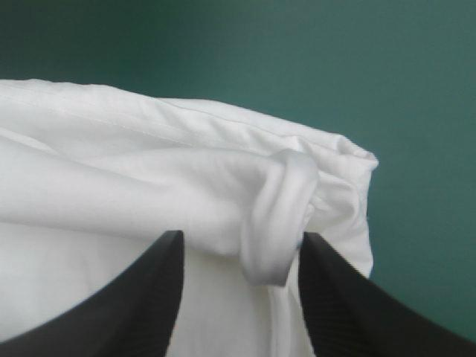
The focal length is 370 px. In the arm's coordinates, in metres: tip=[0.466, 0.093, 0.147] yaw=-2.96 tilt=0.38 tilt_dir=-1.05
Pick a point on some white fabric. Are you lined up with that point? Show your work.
White fabric: pixel (108, 167)
Spot straight below the gripper: (245, 248)
Gap right in the picture ≈ -0.066 m
Gap up in the picture ≈ 0.027 m
Picture right, in the arm's axes = (cos(yaw), sin(yaw)) = (cos(-2.96), sin(-2.96)) = (-0.984, -0.181)
Picture up, in the arm's axes = (-sin(yaw), cos(yaw)) = (0.181, -0.984)
Move = gap right × picture right + gap up × picture up = -0.066 × (-0.984, -0.181) + 0.027 × (0.181, -0.984) = (0.070, -0.015) m
Goal = tip + move = (0.466, 0.093) + (0.070, -0.015) = (0.536, 0.078) m
Distance to move = √(0.070² + (-0.015)²) = 0.072 m
Lined up (within 0.02 m)? 0.072 ≥ 0.02, so no
